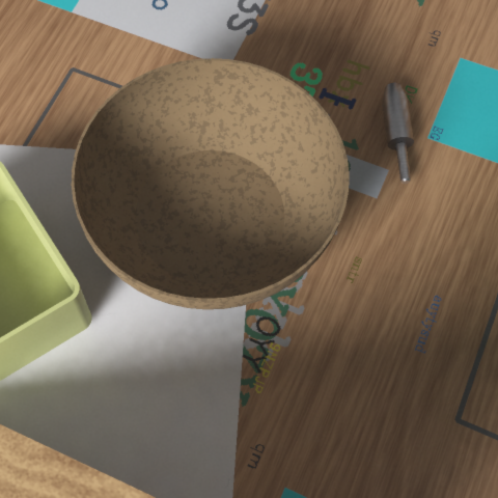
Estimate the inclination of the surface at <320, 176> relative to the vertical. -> ~33 degrees.
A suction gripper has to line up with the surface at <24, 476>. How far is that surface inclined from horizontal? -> ~35 degrees.
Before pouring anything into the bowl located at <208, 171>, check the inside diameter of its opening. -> ~0.097 metres.
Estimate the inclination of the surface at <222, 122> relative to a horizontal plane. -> ~46 degrees.
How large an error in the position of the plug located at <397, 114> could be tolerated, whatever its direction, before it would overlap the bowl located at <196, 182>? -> ~0.037 metres.
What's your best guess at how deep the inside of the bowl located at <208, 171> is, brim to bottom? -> ~0.034 metres.
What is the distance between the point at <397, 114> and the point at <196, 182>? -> ~0.087 metres.
